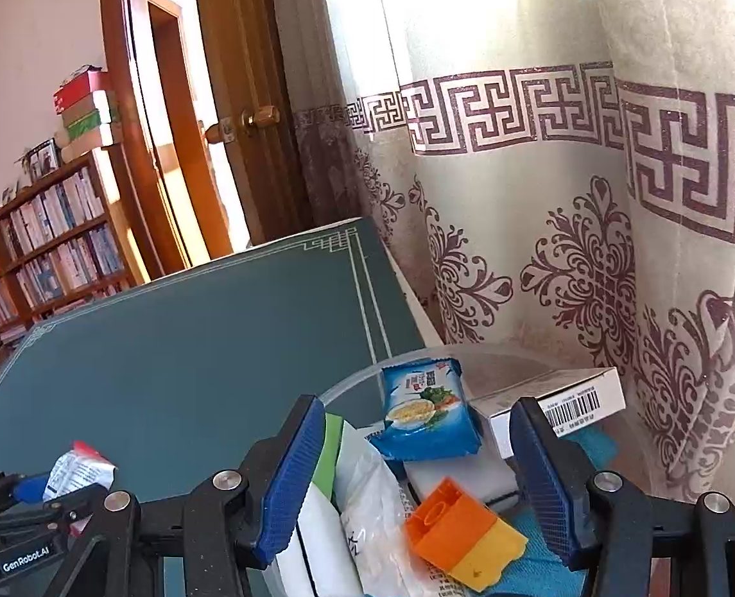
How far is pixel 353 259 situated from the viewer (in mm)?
525

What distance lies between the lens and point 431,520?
14.1 centimetres

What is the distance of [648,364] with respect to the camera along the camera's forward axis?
157 millimetres

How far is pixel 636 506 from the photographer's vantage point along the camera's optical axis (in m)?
0.06

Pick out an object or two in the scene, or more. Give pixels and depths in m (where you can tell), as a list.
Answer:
- blue snack bag (423,410): 0.200 m
- white box (549,397)

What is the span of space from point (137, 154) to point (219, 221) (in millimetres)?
1168

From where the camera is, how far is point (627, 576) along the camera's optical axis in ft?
0.14

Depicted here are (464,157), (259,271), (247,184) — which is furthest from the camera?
(247,184)

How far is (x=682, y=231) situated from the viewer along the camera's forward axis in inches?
4.21

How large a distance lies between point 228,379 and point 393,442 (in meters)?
0.23

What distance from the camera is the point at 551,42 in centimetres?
18.1

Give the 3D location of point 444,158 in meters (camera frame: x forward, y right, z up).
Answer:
(0.228, 0.046, 0.086)

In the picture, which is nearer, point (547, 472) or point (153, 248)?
point (547, 472)

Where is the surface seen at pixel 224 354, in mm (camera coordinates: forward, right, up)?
(402, -154, -58)

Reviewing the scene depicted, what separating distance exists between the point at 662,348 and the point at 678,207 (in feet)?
0.23

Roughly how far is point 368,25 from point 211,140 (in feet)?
1.85

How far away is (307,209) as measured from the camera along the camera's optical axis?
1.16 meters

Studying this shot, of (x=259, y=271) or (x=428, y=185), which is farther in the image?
(x=259, y=271)
